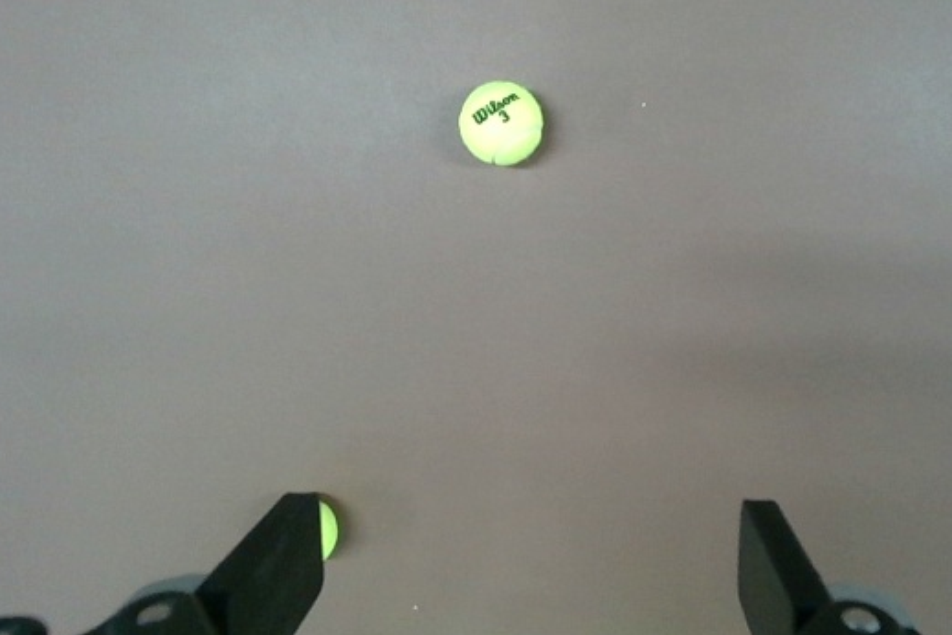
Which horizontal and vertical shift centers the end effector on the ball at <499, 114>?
left by 0.05 metres / up by 0.15 metres
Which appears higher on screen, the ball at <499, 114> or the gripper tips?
the ball at <499, 114>
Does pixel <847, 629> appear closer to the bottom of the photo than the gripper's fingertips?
yes
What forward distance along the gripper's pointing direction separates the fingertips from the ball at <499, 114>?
0.42 metres
